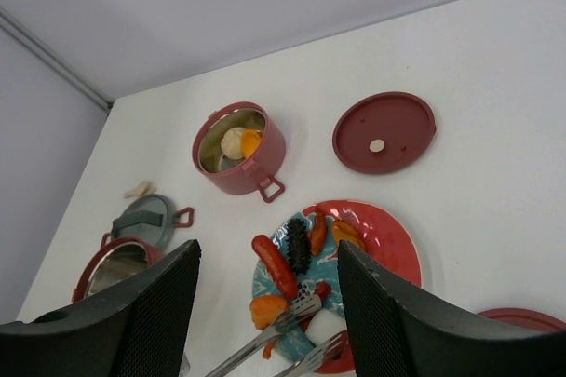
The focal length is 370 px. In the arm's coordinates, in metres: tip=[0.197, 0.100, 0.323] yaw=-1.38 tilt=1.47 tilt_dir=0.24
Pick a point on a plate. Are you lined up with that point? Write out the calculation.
Plate: at (389, 244)
Where the gripper would land if it went straight down: (402, 361)
Gap right in the image: about 0.013 m, after correcting for the viewing angle (in raw pixels, the point is left of the landing spot)
Gap up in the image: about 0.125 m
Image right, in the arm's axes = (cos(yaw), sin(yaw)) = (cos(-1.38), sin(-1.38)) = (0.190, -0.982)
Image up, in the arm's axes = (-sin(yaw), cos(yaw)) = (0.982, 0.190)
Move = gap right * image right + gap up * image up = 0.013 * (0.190, -0.982) + 0.125 * (0.982, 0.190) = (0.125, 0.011) m
Goal = tip + move = (0.197, 0.100) + (0.125, 0.011) = (0.322, 0.111) m
Distance to move = sqrt(0.125^2 + 0.011^2) = 0.125 m
Lined up (within 0.02 m)? 0.125 >= 0.02, so no
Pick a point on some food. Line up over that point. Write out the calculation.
Food: at (276, 262)
Where the gripper would land if it went straight down: (402, 361)
Gap right in the image: about -0.127 m
Gap up in the image: about 0.121 m
Image right, in the arm's axes = (cos(yaw), sin(yaw)) = (cos(-1.38), sin(-1.38)) = (0.190, -0.982)
Image up, in the arm's axes = (-sin(yaw), cos(yaw)) = (0.982, 0.190)
Move = gap right * image right + gap up * image up = -0.127 * (0.190, -0.982) + 0.121 * (0.982, 0.190) = (0.095, 0.148) m
Goal = tip + move = (0.197, 0.100) + (0.095, 0.148) = (0.292, 0.248) m
Distance to move = sqrt(0.095^2 + 0.148^2) = 0.176 m
Already lined up (within 0.02 m)? 0.176 >= 0.02, so no
